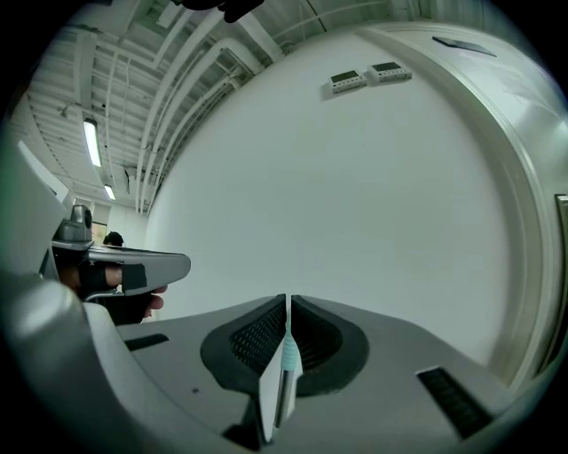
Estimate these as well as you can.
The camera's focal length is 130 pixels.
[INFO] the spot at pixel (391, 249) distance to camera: 14.0 centimeters
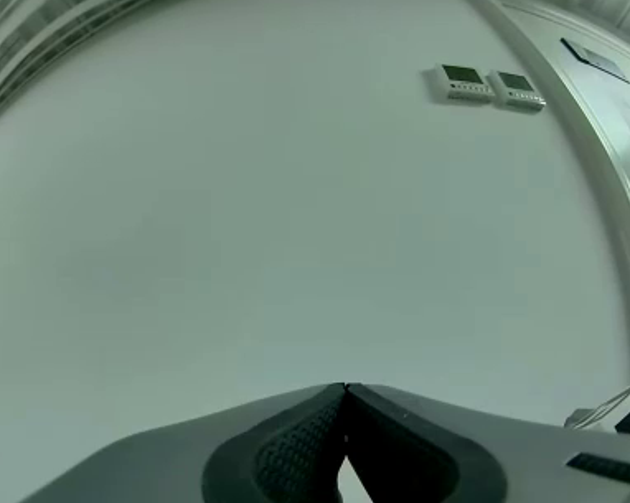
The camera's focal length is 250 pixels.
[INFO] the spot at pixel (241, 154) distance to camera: 33.6 centimeters
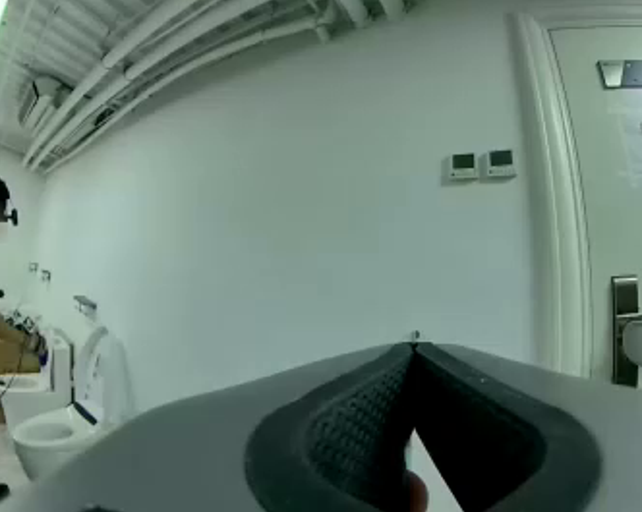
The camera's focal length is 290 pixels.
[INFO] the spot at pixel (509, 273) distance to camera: 71.0 centimeters
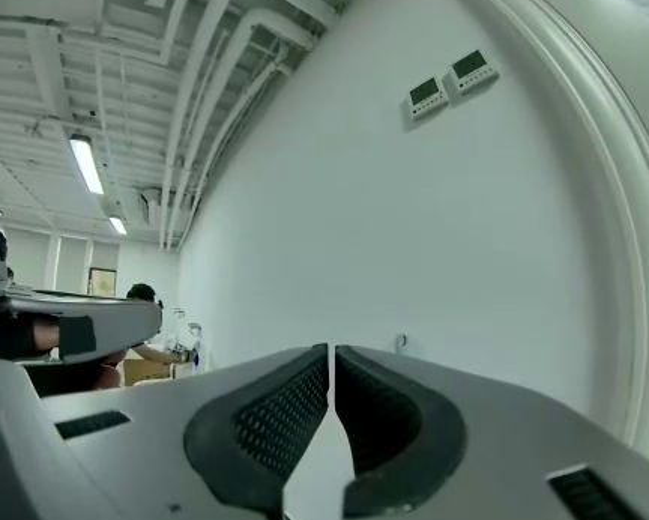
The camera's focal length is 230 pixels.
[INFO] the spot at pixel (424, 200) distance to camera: 42.6 centimeters
